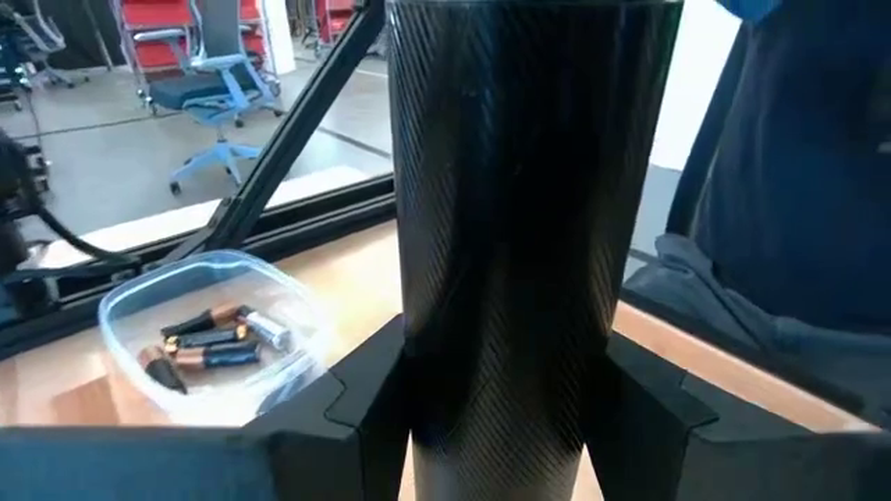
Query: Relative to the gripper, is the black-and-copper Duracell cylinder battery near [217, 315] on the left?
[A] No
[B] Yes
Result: B
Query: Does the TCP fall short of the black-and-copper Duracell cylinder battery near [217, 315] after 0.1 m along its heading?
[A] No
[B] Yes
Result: B
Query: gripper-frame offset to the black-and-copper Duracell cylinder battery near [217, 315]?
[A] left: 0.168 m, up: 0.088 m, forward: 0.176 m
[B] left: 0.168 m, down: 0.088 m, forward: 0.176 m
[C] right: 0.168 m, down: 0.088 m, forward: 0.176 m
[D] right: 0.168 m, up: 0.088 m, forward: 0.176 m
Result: B
